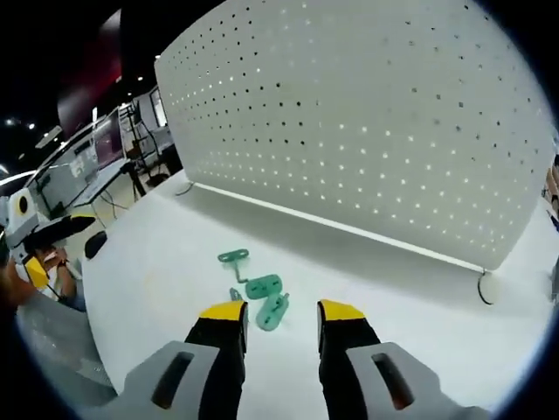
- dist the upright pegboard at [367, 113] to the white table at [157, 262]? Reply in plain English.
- A straight line from the upright pegboard to the white table would be 372 mm long.
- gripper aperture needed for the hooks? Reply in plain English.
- Width-wise, the hooks comes in at 26 mm.
